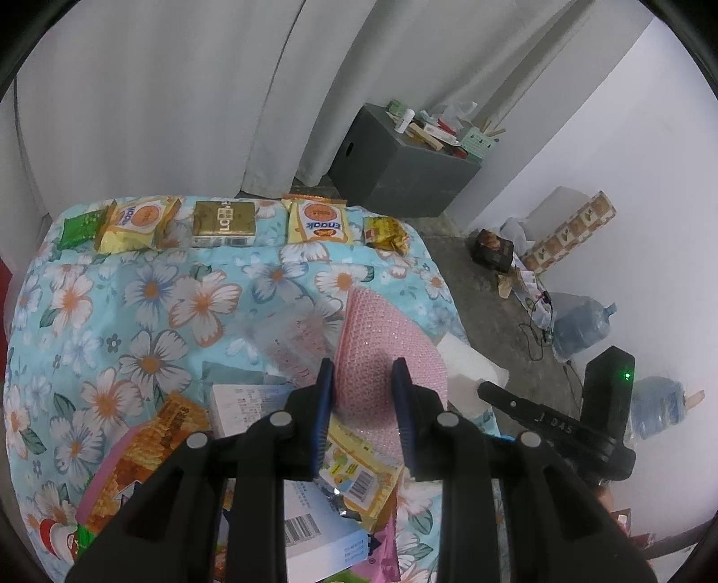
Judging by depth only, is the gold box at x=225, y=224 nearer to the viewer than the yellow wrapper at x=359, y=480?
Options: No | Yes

No

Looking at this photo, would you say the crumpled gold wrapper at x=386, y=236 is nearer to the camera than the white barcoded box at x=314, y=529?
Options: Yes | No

No

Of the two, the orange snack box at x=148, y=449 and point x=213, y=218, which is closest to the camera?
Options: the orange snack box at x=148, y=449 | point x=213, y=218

the orange snack box at x=148, y=449

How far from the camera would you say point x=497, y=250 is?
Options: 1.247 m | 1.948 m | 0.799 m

1.247 m

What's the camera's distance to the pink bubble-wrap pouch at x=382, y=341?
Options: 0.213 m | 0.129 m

0.129 m

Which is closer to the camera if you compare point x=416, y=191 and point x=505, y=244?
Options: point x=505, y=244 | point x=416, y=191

point x=416, y=191

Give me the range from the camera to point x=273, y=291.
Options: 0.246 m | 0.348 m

0.246 m

